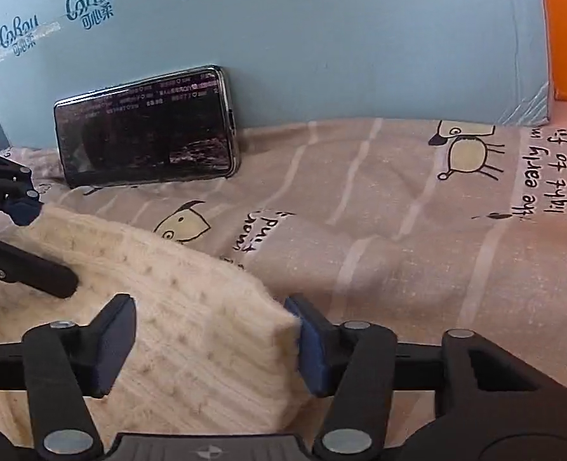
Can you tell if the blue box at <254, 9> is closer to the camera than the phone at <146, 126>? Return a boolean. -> true
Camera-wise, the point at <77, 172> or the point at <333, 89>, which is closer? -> the point at <333, 89>
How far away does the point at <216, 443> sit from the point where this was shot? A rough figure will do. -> 0.06 m
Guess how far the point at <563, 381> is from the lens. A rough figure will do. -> 0.13 m
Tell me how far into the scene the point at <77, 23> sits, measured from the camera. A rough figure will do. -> 0.31 m
